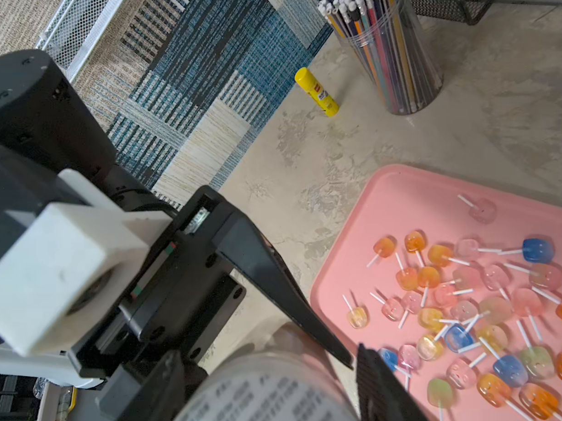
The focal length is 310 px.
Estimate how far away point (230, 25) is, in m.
0.630
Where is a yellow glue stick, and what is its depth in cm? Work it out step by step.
Position in the image: (304, 77)
Endpoints: (297, 71), (336, 112)
Size in the image = sqrt((336 - 297)^2 + (112 - 71)^2) = 57 px
Real size ≈ 9.9 cm
Distance = focal length * real size / size in the image = 310 * 9.9 / 57 = 53.8 cm
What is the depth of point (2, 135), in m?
0.128
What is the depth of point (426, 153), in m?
0.401
